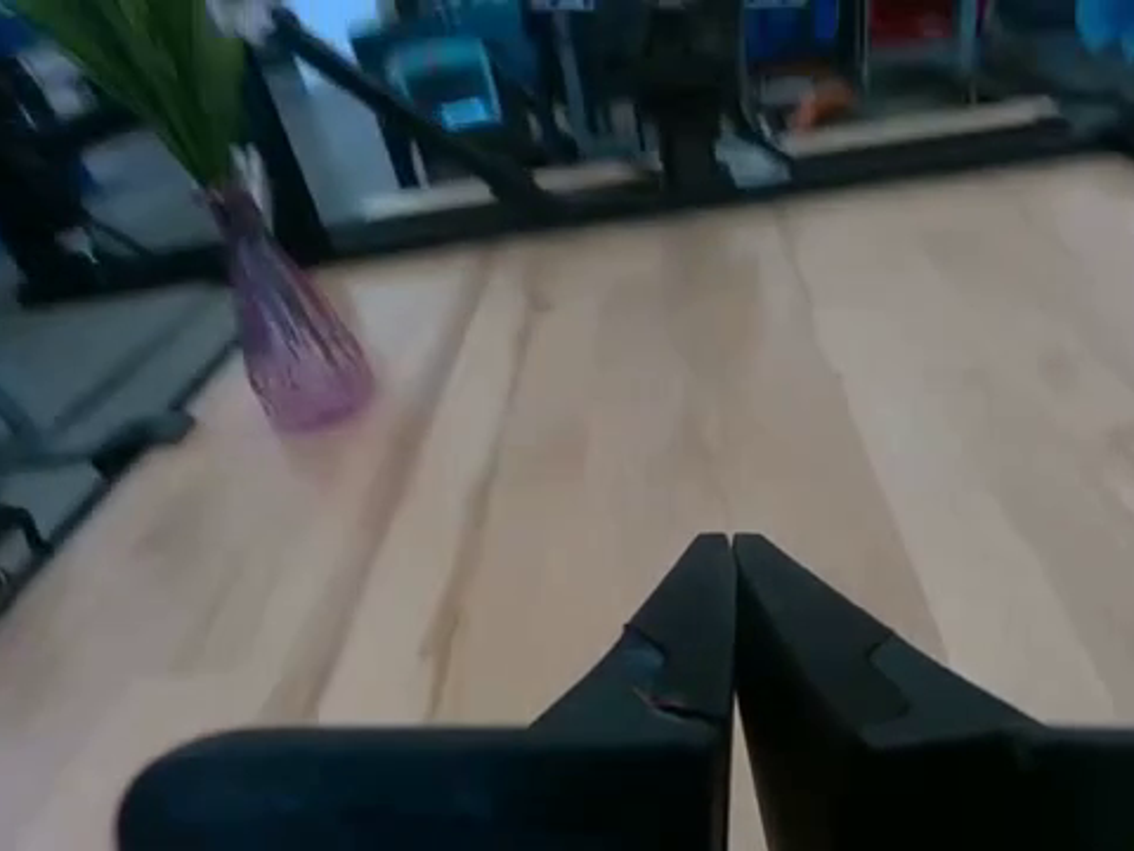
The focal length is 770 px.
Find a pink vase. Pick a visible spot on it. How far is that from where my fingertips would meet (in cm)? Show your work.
Where the fingertips would meet: pixel (735, 559), depth ~ 10.9 cm
Pink vase: pixel (305, 355), depth ~ 44.6 cm
Ahead = object depth - fingertip depth = 44.6 - 10.9 = 33.7 cm
Right of the fingertips ~ -21.9 cm
Down from the fingertips ~ -6.2 cm
Distance = sqrt(ahead**2 + right**2 + down**2) = sqrt(33.7**2 + (-21.9)**2 + (-6.2)**2) = 40.7 cm
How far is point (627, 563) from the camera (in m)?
0.338
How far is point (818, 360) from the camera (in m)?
0.447
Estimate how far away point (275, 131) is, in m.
0.630
